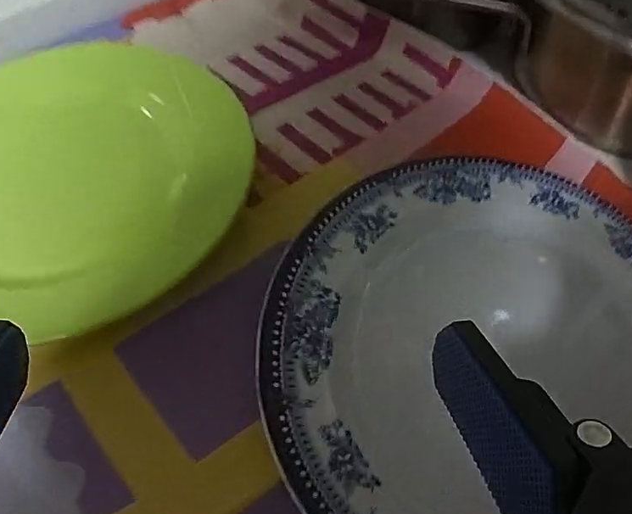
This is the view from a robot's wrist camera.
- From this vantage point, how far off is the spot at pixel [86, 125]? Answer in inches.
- That's 10.8 in.
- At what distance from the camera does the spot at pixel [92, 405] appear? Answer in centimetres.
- 18.5 cm or so.
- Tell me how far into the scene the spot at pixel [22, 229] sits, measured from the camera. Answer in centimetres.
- Maybe 22.8 cm.
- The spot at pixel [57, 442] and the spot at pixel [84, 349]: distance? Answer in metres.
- Roughly 0.042 m in a straight line.
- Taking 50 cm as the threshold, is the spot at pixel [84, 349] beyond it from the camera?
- no
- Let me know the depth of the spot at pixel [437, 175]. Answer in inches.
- Somewhere near 10.2 in.
